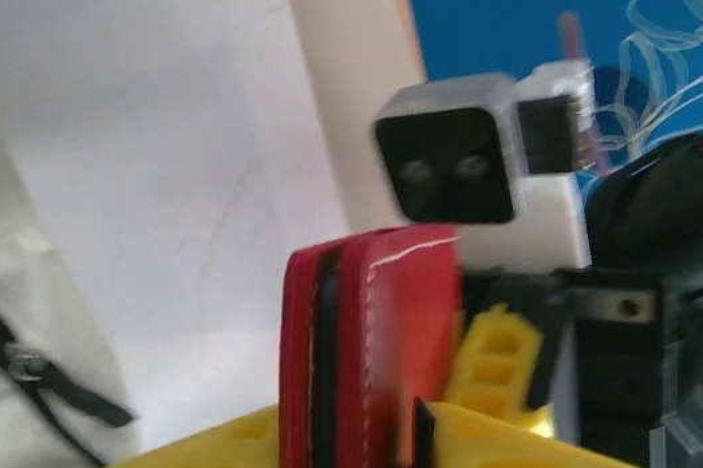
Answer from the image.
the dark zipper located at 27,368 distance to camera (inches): 8
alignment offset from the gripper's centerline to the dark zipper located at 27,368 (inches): 5 to the left and 3 down
